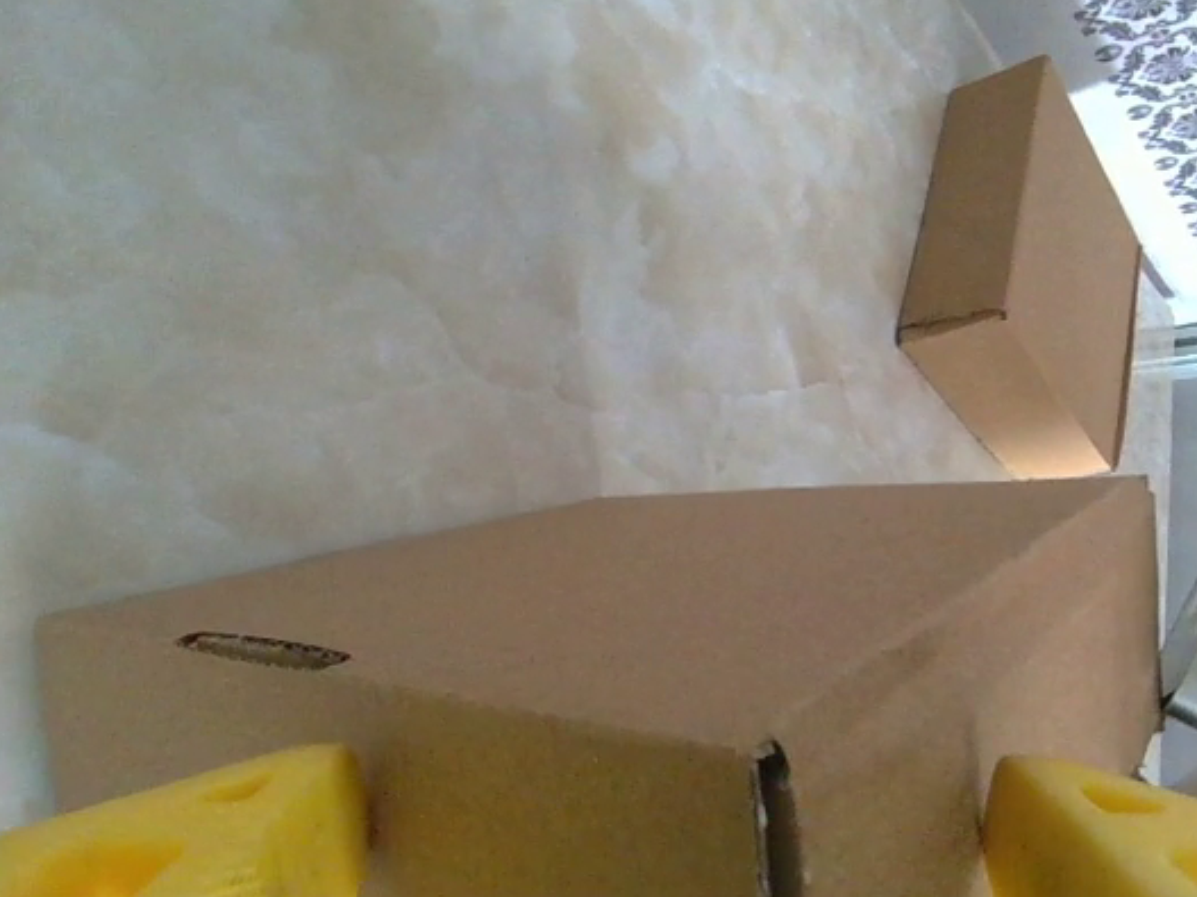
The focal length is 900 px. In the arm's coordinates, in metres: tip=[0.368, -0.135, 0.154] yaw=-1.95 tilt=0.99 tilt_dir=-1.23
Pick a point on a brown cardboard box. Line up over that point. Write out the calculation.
Brown cardboard box: pixel (1025, 271)
Spot straight below the gripper: (676, 796)
Offset right in the image: about 0.315 m
Offset up in the image: about 0.160 m
Image right, in the arm's axes = (cos(yaw), sin(yaw)) = (cos(-1.95), sin(-1.95)) = (-0.370, -0.929)
Image up, in the arm's axes = (-sin(yaw), cos(yaw)) = (0.929, -0.370)
Move = offset right * image right + offset up * image up = 0.315 * (-0.370, -0.929) + 0.160 * (0.929, -0.370) = (0.032, -0.352) m
New position = tip + move = (0.368, -0.135) + (0.032, -0.352) = (0.400, -0.487) m
Length of the move = sqrt(0.032^2 + (-0.352)^2) = 0.353 m
Lined up already (within 0.02 m)? 0.353 >= 0.02, so no
